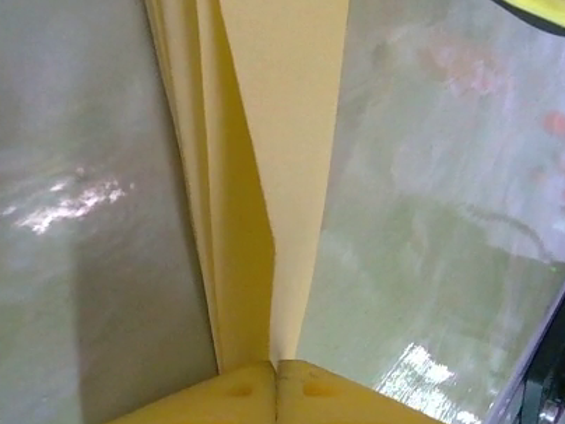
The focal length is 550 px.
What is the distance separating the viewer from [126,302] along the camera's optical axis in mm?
69

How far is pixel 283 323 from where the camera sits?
9.3 cm

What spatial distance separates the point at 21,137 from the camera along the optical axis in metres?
0.053

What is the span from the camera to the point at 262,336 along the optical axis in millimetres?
89

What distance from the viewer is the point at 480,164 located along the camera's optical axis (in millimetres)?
163

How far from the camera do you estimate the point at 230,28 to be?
0.216 feet

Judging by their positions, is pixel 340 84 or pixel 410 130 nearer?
pixel 340 84

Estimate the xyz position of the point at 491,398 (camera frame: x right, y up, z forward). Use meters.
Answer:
(0.097, -0.086, 0.261)

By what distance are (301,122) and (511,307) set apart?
0.197m

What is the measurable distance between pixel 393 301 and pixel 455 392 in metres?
0.089

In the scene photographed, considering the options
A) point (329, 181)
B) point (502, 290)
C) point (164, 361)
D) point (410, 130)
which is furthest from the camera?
point (502, 290)

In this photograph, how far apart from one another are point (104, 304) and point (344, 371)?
0.073 meters

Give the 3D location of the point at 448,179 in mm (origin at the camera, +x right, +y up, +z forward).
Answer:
(44, 9, 145)

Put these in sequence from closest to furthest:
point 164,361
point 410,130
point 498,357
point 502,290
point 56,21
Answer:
point 56,21
point 164,361
point 410,130
point 502,290
point 498,357

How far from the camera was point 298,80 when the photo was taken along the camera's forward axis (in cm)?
7.9

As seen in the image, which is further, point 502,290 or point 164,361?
point 502,290

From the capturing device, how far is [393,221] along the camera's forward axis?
125mm

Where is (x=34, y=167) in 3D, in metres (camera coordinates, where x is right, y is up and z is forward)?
(-0.025, 0.005, 0.055)

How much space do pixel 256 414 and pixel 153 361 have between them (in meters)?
0.016

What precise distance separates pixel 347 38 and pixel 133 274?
0.174ft

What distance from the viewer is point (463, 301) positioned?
0.606 ft

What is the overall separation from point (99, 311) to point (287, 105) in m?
0.037

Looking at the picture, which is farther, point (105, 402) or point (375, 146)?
point (375, 146)
